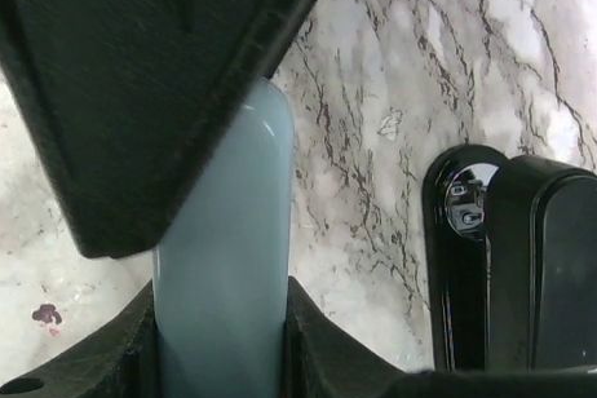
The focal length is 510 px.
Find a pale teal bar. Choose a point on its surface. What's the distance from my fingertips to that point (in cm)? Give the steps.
Where the fingertips would meet: pixel (230, 288), depth ≈ 14.9 cm
Pale teal bar: pixel (222, 253), depth ≈ 9.8 cm
Ahead = object depth − fingertip depth = 9.8 − 14.9 = -5.1 cm
Right of the fingertips ≈ 0.0 cm
Down from the fingertips ≈ -1.3 cm
Distance = √(ahead² + right² + down²) = √((-5.1)² + 0.0² + (-1.3)²) = 5.3 cm
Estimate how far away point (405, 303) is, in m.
0.196
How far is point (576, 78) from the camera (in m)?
0.196
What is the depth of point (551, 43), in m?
0.193
